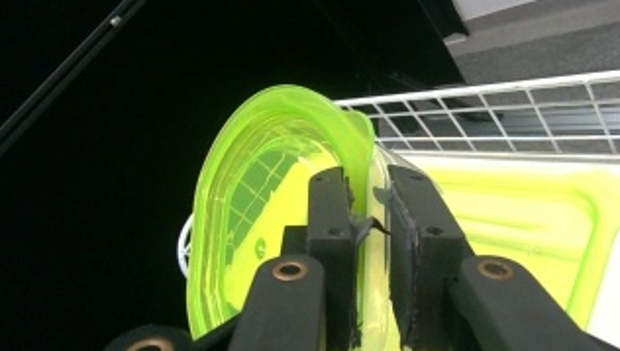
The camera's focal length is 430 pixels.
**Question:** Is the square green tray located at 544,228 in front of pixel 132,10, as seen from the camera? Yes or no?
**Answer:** yes

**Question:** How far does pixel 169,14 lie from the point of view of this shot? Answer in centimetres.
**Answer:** 114.3 centimetres

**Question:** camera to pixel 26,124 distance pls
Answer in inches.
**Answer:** 38.1 inches

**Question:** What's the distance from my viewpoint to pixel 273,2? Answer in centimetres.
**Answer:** 132.0 centimetres

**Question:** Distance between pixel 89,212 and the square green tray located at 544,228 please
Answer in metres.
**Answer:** 1.105 metres

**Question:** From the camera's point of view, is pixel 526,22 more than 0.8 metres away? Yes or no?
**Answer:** yes

